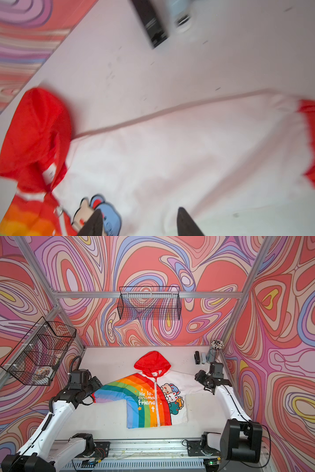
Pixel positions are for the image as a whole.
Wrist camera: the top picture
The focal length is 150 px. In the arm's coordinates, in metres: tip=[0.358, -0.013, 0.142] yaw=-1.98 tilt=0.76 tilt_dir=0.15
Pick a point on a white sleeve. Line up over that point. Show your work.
White sleeve: pixel (199, 149)
Where the gripper would land: (185, 185)
Offset right in the picture ≈ 0.021 m
Offset up in the picture ≈ 0.047 m
Picture right, in the arm's axes = (cos(yaw), sin(yaw)) = (cos(-1.98), sin(-1.98)) = (-0.398, -0.917)
Picture up, in the arm's axes = (-sin(yaw), cos(yaw)) = (0.917, -0.398)
Move = offset right × picture right + offset up × picture up = 0.021 × (-0.398, -0.917) + 0.047 × (0.917, -0.398) = (0.035, -0.038) m
New position = tip + move = (0.358, -0.013) + (0.035, -0.038) = (0.393, -0.051) m
Length of the move = √(0.035² + (-0.038)²) = 0.052 m
Lined up already (within 0.02 m)? 0.052 ≥ 0.02, so no
